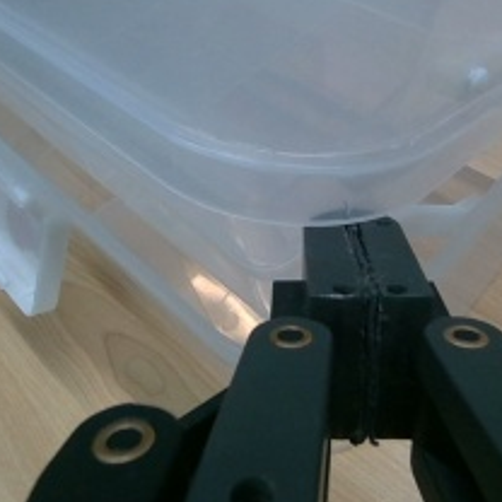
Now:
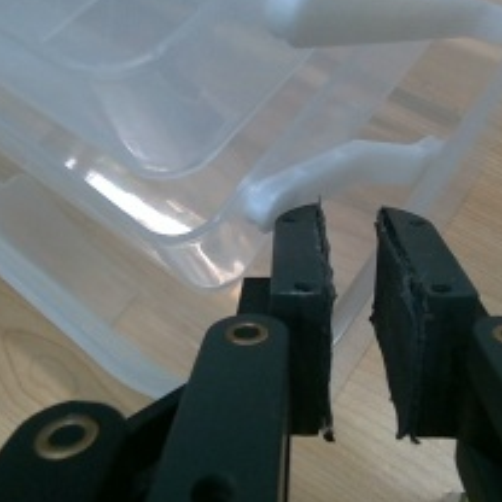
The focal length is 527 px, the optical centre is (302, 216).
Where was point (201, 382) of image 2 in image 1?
on the gripper
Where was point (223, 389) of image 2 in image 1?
on the gripper
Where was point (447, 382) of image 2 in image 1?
on the gripper
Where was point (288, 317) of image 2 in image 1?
on the gripper
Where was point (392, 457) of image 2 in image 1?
hidden
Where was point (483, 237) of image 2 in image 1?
out of view
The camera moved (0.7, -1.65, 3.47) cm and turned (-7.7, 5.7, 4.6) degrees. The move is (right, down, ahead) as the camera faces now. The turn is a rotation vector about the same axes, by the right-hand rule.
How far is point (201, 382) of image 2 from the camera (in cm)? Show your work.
In image 1: it moves with the camera, so can't triangulate
Depth ~ 6.2 cm
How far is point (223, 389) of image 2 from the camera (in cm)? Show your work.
In image 1: it moves with the camera, so can't triangulate
Depth ~ 6.1 cm
